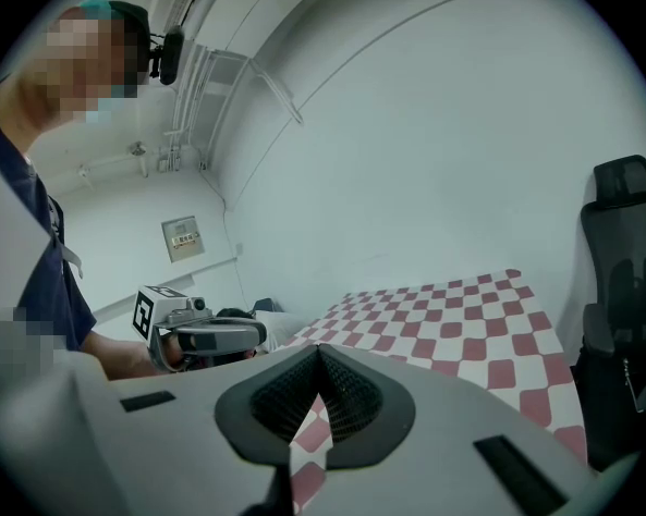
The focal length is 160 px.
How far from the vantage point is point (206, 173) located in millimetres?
2016

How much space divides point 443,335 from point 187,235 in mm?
2592

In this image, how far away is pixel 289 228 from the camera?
4.381 feet

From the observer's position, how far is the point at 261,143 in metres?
1.257

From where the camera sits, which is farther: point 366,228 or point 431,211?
point 366,228

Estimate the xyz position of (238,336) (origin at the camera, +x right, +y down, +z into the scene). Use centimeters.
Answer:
(-9.3, 8.6, 15.7)

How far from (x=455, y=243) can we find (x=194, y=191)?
2.865m

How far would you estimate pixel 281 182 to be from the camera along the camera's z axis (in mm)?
1242

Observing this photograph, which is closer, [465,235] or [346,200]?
[465,235]

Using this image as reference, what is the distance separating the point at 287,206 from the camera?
50.37 inches

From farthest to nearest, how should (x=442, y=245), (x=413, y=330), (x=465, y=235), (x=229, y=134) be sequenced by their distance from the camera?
(x=229, y=134) > (x=442, y=245) > (x=465, y=235) > (x=413, y=330)

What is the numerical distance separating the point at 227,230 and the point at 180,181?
3.325ft

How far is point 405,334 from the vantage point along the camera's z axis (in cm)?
49.6

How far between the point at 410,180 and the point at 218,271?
2.302 m

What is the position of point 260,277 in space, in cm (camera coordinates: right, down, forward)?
(-75.7, 23.1, 191.9)

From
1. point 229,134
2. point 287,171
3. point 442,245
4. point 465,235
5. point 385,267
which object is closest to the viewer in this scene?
point 465,235

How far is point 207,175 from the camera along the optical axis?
6.647ft

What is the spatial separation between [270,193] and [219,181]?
1334 mm

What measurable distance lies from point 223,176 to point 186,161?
2.193 ft

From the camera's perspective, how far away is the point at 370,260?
953 mm

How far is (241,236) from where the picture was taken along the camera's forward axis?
1985 mm

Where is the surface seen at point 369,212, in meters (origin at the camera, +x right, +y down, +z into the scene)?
(0.258, -0.250, 0.873)

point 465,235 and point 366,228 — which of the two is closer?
point 465,235
